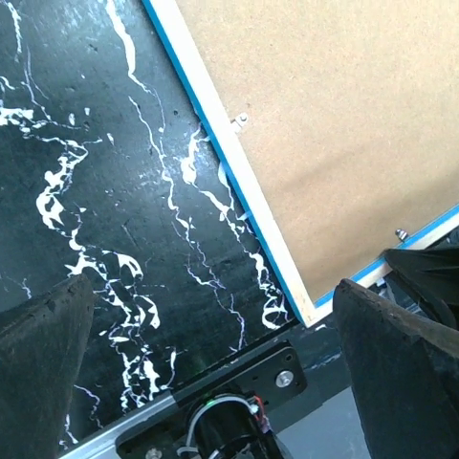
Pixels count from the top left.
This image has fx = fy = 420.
Ignoring left-right and up-down, how far ahead of the fingers along the tool axis is the brown board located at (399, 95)? Answer in a sentence.

Measured along the approach axis, the fingertips are short of the brown board by 23.5 cm.

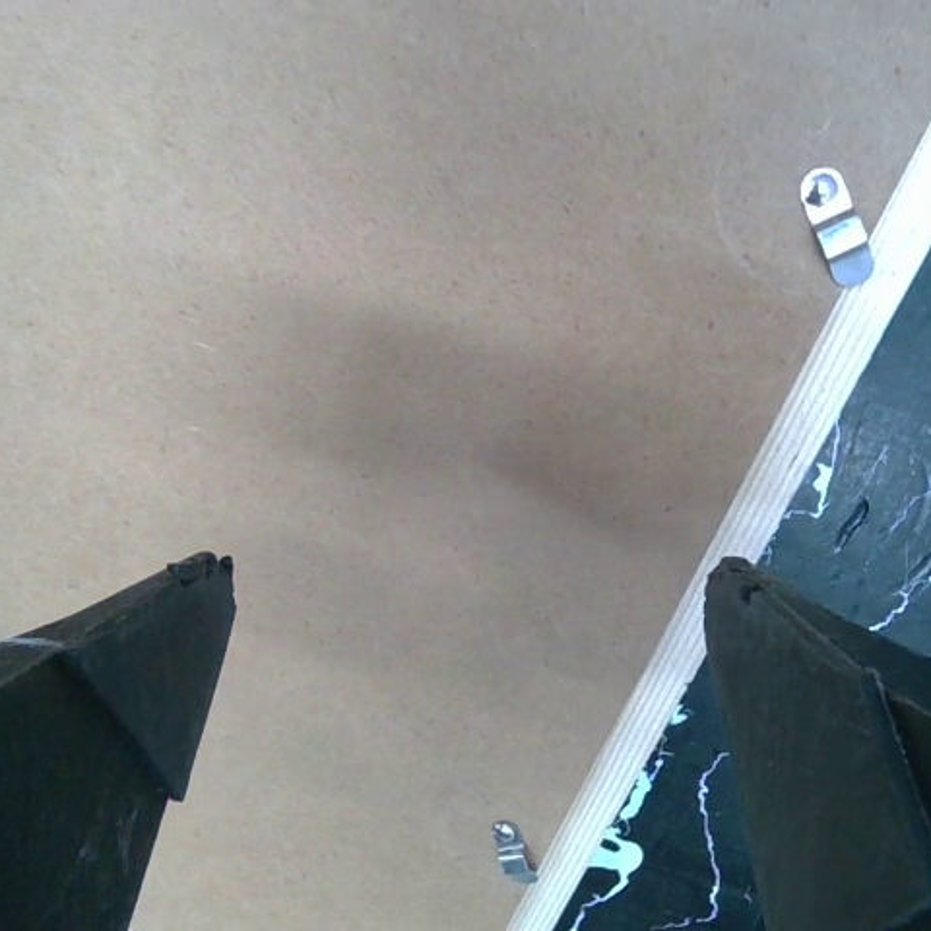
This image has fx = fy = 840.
Ignoring left-right and up-down, how far ahead of the fingers along the tool axis is the small metal clip located at (827, 202)? Answer in a sentence.

Measured along the approach axis, the fingertips are short of the small metal clip located at (827, 202) by 5.8 cm.

